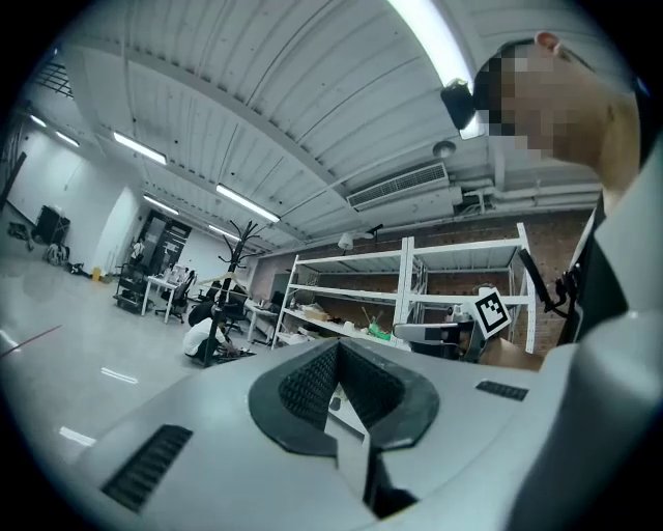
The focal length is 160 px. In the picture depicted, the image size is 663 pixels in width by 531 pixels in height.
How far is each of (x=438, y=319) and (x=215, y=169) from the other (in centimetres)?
399.9

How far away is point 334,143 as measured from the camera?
150.5 centimetres

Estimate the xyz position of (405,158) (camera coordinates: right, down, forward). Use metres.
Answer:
(0.810, -1.191, 1.463)

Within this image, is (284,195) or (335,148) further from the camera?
(284,195)

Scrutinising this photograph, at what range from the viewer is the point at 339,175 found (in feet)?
6.454

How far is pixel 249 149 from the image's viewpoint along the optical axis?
5.659ft

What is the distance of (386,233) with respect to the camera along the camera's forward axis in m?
2.413

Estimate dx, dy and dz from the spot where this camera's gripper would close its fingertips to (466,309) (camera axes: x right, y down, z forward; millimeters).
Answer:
(229, 27, 113)

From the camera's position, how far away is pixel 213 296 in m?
4.347

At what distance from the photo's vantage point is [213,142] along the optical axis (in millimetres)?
1573

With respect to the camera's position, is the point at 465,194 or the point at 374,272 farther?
the point at 374,272

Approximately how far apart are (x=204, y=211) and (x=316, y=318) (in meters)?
4.751

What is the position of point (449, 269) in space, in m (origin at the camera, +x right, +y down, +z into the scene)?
(1.314, 0.052, 1.540)

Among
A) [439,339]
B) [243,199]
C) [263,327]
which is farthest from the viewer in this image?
[263,327]

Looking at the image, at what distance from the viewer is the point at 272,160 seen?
1879 millimetres

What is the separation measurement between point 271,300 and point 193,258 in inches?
149.47

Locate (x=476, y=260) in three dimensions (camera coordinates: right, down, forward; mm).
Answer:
(1361, -35, 1187)

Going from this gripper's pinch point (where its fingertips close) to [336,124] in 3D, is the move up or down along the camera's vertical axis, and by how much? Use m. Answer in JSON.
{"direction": "up", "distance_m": 1.475}

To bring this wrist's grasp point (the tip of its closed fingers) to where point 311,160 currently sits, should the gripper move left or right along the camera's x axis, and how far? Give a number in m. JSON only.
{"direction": "left", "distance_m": 0.276}

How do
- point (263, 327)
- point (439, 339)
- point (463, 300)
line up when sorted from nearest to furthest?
point (439, 339) → point (463, 300) → point (263, 327)

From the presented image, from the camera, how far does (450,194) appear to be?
53.58 inches

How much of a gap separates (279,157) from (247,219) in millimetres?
2665

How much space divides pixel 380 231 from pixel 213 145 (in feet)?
9.567

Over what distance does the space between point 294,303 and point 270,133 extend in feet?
7.900

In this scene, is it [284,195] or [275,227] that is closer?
[284,195]

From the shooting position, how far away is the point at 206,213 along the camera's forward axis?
12.801ft

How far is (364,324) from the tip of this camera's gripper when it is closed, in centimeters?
222.5
